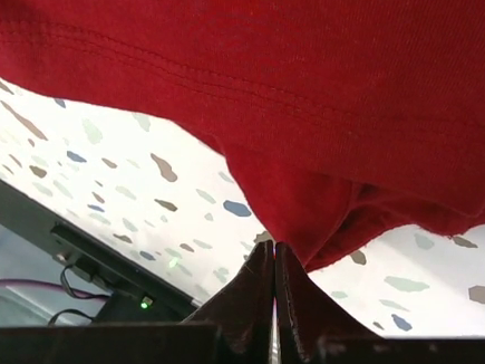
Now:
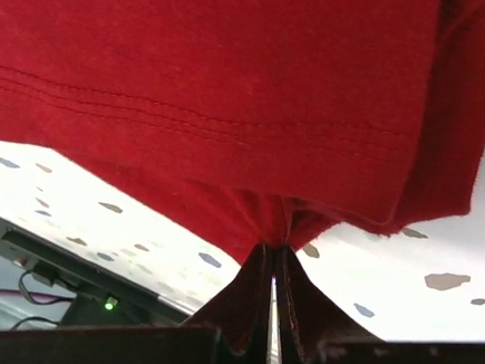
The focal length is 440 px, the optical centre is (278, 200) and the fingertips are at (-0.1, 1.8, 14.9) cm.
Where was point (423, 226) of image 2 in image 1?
out of view
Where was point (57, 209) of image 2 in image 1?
[111, 204]
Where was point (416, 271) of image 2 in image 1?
[462, 282]
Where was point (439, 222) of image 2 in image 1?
out of view
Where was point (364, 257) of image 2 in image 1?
[409, 266]
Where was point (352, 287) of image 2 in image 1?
[394, 297]
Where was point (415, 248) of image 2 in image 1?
[463, 258]
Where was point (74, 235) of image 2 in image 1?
[121, 232]
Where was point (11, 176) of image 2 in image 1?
[75, 170]
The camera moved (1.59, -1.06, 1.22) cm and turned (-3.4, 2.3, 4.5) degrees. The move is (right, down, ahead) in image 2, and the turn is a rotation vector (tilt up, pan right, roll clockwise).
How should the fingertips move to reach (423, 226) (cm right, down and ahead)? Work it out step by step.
Match in image 1: out of view, so can't triangulate
Depth ≈ 14.5 cm
Right of the camera = (x - centre x) · depth / focal length = (423 - 278) · 14.5 / 440 = 4.8 cm
Down from the camera = (y - centre y) · depth / focal length = (226 - 200) · 14.5 / 440 = 0.9 cm
Offset = (right, down, depth) - fingertips = (4.8, 0.9, 14.5) - (-0.1, 1.8, 14.9) = (4.9, -0.9, -0.4) cm
Would closing now pinch that exact spot? maybe
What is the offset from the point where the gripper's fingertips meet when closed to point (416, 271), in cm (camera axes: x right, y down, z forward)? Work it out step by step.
Match in image 1: (462, 282)
Lens distortion: small
Corrected for the turn = (462, 282) rotated by (3.4, -2.3, -4.5) degrees = (445, 241)
Shift in y = 241 - 271 = -30 px
Pixels from centre = 241 - 200 = 41 px
Depth = (focal length · move down - pixels from centre · move ahead) / shift = (440 · (-1.06) - 41 · 1.22) / (-30) = (-466.4 - 50.02) / (-30) = -516.42 / (-30) = 17.2 cm
Right of the camera = (x - centre x) · depth / focal length = (416 - 278) · 17.2 / 440 = 5.4 cm
Down from the camera = (y - centre y) · depth / focal length = (271 - 200) · 17.2 / 440 = 2.8 cm
Offset = (right, down, depth) - fingertips = (5.4, 2.8, 17.2) - (-0.1, 1.8, 14.9) = (5.5, 1.0, 2.3) cm
Would closing now pinch that exact spot? no
